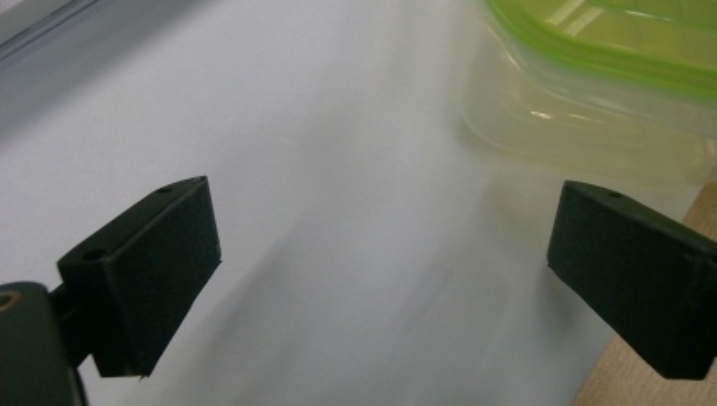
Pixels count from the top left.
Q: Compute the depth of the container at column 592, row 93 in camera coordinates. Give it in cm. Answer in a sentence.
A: The camera is separated from the container at column 592, row 93 by 14.0cm.
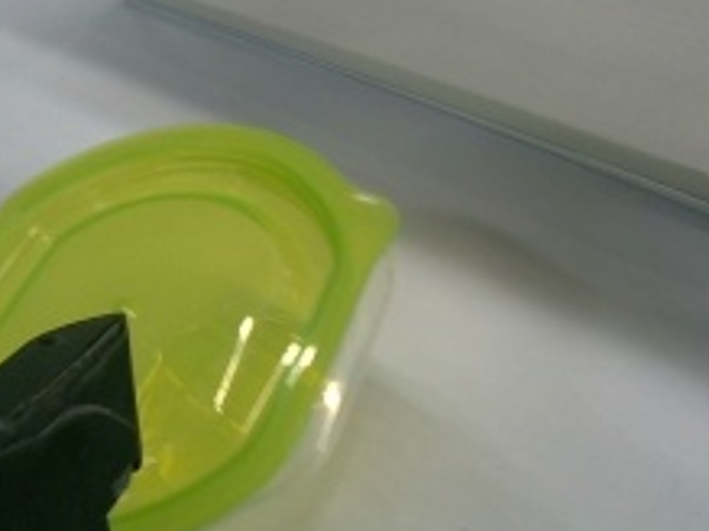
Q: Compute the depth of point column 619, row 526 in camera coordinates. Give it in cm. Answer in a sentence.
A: The camera is separated from point column 619, row 526 by 15.2cm.
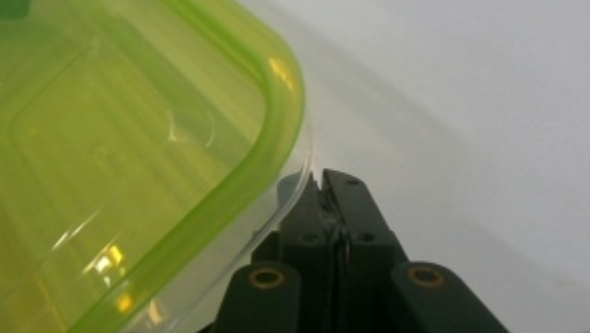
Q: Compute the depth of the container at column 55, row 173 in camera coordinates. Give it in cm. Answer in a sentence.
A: The camera is separated from the container at column 55, row 173 by 15.8cm.
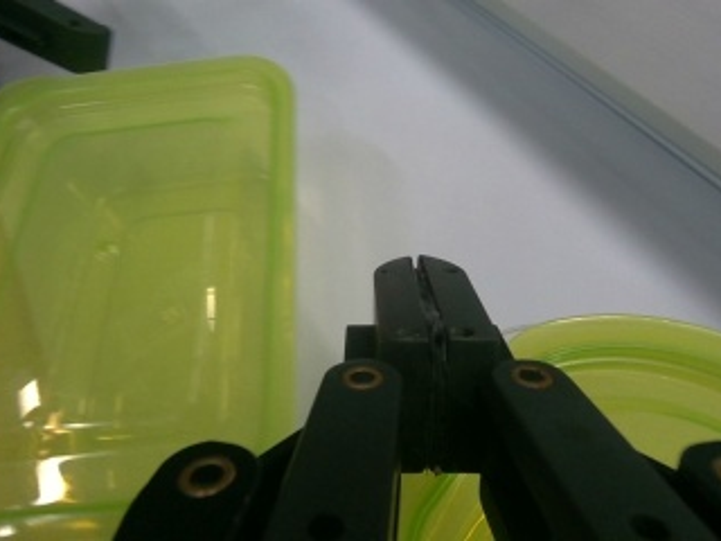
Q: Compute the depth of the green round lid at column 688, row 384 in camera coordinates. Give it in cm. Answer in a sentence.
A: The camera is separated from the green round lid at column 688, row 384 by 13.8cm.
